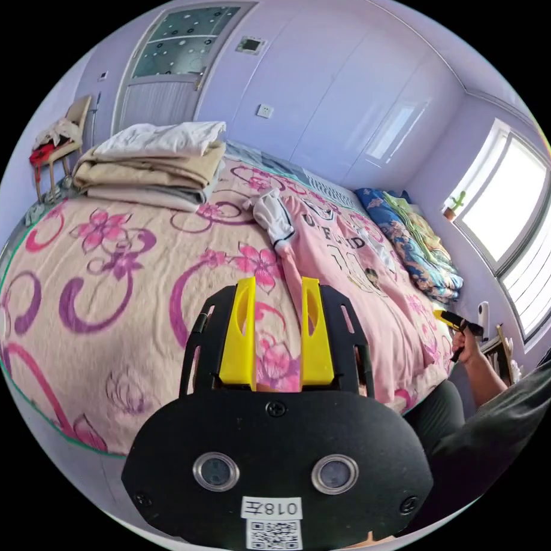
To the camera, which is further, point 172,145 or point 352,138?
point 352,138

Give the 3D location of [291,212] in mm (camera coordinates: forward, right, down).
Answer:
(617, 62, -242)

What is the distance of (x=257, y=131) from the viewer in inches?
46.27

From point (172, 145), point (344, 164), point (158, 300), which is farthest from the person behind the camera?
point (344, 164)

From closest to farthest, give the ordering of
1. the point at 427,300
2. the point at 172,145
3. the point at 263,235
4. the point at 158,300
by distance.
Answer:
the point at 158,300
the point at 172,145
the point at 263,235
the point at 427,300

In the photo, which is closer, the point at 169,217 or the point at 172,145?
the point at 172,145

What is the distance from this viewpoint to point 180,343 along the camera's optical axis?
203 mm

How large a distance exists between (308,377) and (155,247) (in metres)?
0.35

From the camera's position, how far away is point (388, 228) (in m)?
1.10

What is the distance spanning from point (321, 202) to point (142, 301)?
97.2 cm

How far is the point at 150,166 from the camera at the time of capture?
0.944ft

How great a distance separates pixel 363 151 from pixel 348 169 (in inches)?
10.08

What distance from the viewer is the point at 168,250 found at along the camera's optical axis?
298 mm

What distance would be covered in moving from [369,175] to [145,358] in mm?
2178

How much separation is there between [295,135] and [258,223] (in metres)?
1.36

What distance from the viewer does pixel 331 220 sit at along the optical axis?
2.490 feet

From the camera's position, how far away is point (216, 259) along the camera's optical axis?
33.7 cm

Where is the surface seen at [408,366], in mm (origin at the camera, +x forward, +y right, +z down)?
(358, 397, 272)

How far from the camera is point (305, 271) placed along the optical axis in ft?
1.38

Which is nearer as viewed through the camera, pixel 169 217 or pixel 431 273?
pixel 169 217

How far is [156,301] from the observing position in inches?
8.72

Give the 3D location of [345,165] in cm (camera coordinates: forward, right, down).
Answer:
(144.4, 71.9, -114.8)

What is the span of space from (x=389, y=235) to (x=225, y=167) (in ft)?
3.90
